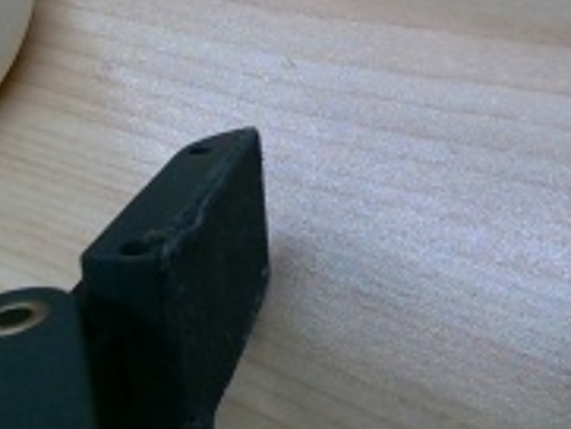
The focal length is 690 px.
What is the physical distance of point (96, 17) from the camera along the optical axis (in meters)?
0.136

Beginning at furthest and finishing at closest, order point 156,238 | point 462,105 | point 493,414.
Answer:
point 462,105 → point 493,414 → point 156,238

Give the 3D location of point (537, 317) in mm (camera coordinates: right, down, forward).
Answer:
(38, 15, 99)

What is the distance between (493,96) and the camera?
115 mm

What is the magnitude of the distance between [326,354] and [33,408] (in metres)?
0.052

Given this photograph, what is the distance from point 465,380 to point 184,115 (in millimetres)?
65

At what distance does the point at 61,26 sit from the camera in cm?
13.6

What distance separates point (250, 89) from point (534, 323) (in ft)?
0.206

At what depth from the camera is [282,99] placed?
0.122 meters

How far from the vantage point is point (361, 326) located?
0.339ft

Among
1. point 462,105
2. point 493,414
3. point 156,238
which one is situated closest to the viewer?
point 156,238

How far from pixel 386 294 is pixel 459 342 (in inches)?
0.51

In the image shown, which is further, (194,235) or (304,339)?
(304,339)

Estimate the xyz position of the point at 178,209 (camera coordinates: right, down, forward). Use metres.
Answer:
(-0.011, -0.001, 0.075)

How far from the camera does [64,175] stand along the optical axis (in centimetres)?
12.3

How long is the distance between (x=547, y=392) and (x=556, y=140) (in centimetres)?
4.2

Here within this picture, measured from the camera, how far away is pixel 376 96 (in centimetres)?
11.9

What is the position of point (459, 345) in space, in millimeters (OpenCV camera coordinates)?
(26, 19, 99)

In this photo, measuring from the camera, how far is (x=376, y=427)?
0.097m

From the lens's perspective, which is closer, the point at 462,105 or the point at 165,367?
the point at 165,367

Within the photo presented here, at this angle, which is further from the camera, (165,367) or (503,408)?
(503,408)

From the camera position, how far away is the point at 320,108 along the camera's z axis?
120mm

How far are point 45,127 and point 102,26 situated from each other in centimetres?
2.3
